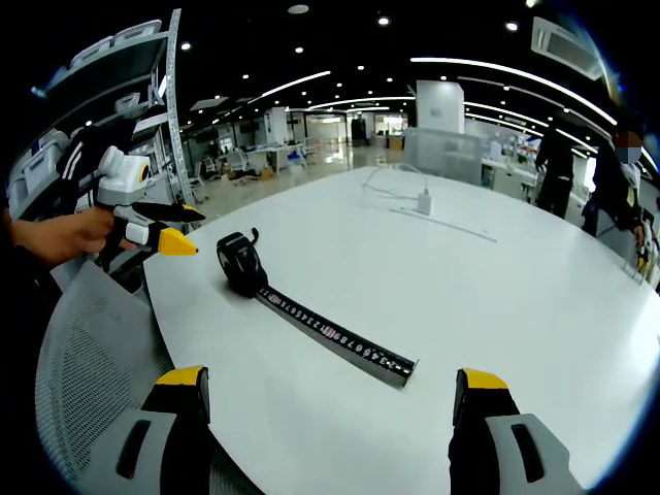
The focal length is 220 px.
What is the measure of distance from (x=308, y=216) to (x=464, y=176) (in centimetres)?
92.5

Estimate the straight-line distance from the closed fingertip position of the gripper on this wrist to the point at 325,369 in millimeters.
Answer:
102

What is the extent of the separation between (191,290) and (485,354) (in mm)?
464

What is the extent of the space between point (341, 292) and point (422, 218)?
1.054 feet

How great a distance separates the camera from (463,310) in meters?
0.258

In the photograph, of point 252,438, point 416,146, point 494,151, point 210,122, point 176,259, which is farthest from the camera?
point 210,122

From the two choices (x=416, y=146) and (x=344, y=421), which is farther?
(x=416, y=146)

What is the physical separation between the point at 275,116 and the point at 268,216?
5.462m

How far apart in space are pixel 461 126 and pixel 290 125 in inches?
159.62

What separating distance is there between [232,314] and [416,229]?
39.9 centimetres

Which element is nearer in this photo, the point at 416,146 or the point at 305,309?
the point at 305,309

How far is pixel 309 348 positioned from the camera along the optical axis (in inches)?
9.36

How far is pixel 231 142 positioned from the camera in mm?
4745

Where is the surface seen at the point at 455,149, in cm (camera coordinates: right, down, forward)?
(65.7, -60.8, 92.7)

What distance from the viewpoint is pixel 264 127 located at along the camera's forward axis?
4776 mm

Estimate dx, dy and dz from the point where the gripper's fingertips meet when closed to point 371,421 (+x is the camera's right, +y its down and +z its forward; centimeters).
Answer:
(3.2, 8.5, 3.5)

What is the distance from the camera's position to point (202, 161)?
4.386 metres

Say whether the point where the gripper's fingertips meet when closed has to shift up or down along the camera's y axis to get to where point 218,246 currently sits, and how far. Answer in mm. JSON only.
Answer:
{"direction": "up", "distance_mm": 85}

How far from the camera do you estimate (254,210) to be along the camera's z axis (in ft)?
2.056

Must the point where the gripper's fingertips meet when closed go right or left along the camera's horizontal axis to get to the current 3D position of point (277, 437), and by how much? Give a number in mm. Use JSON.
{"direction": "left", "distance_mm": 55}

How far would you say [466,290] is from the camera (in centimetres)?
28.9

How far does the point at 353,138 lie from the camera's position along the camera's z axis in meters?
4.776

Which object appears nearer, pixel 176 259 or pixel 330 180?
pixel 176 259

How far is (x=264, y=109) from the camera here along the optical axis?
4557 millimetres

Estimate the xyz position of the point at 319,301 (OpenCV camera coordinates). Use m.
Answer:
(-0.019, 0.055, 0.299)

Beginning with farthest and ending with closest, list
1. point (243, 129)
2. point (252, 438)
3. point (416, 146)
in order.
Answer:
point (243, 129) > point (416, 146) > point (252, 438)

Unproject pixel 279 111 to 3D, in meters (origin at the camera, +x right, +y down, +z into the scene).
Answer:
(-1.345, -3.821, 4.491)
